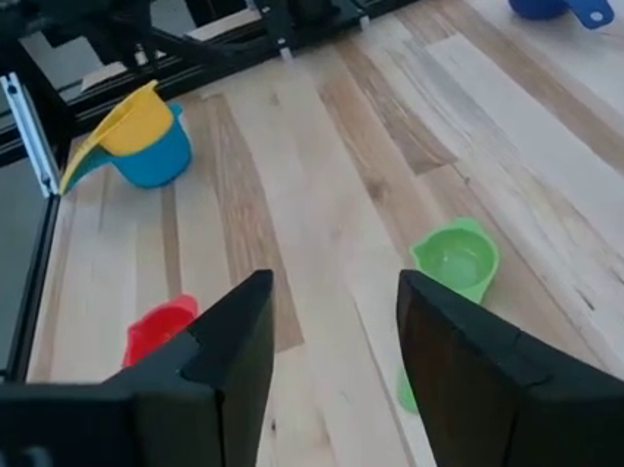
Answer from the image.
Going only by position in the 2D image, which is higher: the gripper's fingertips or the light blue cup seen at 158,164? The light blue cup seen at 158,164.
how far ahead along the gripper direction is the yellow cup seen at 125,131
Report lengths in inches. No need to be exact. 14in.
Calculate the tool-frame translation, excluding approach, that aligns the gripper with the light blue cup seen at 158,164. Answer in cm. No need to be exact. Left 15cm, then down 7cm.
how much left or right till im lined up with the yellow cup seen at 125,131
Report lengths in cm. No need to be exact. Left 18cm.
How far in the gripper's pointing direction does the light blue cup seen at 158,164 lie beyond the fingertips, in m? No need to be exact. 0.37m.
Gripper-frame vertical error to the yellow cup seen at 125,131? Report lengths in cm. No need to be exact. Down 3cm.
